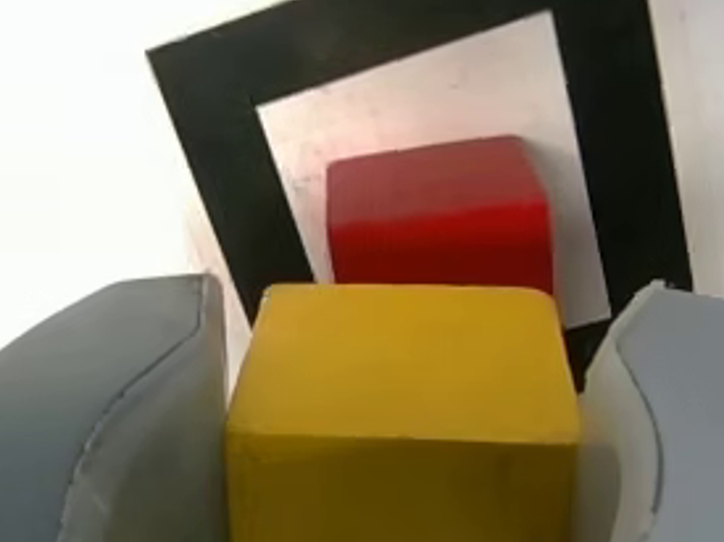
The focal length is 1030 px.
For this image, determine the depth of pixel (351, 117).
approx. 22.2 cm
For this image, determine the depth of pixel (261, 253).
approx. 23.3 cm
For this image, determine the depth of pixel (280, 224).
approx. 23.1 cm
